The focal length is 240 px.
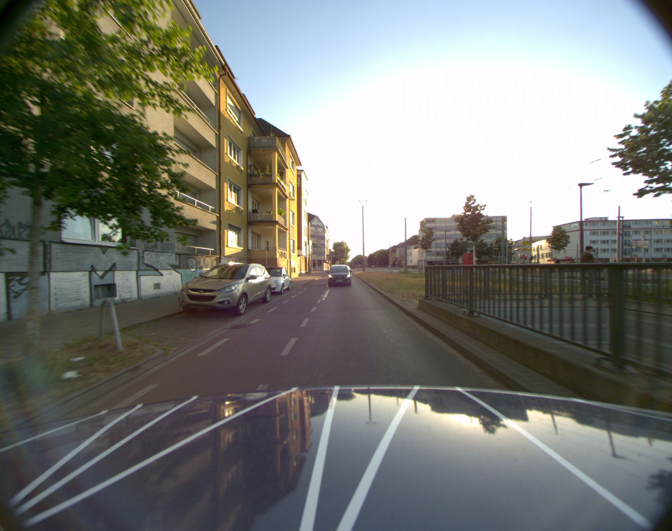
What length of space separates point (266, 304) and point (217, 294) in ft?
10.7

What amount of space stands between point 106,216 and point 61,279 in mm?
6391

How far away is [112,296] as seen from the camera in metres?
8.63

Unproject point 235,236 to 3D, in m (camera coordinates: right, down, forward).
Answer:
(-8.16, -2.58, 18.96)

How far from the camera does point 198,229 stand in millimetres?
14119

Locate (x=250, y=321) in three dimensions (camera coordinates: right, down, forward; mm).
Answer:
(-2743, 1688, 7434)

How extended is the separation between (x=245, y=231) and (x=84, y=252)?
12947mm

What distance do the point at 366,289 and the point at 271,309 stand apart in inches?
325

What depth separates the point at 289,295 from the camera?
13.7 meters

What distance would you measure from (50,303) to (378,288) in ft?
45.5

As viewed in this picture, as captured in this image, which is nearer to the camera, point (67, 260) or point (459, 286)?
point (459, 286)

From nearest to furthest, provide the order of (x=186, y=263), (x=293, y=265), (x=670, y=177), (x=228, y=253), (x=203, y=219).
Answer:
(x=670, y=177), (x=186, y=263), (x=203, y=219), (x=228, y=253), (x=293, y=265)

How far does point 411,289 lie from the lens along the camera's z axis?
14.1 meters

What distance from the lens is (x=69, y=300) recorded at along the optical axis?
7.17m

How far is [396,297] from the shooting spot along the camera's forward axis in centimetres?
1124

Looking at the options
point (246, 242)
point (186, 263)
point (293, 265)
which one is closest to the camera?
point (186, 263)

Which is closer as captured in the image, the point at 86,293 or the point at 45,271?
the point at 45,271

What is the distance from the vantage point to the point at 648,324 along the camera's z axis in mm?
5899

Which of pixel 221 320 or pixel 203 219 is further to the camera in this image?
pixel 203 219

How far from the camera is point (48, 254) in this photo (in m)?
6.63

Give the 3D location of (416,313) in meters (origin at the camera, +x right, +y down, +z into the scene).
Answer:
(2.46, 1.41, 7.31)

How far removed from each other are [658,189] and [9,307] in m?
17.3

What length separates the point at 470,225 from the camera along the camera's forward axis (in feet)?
53.3
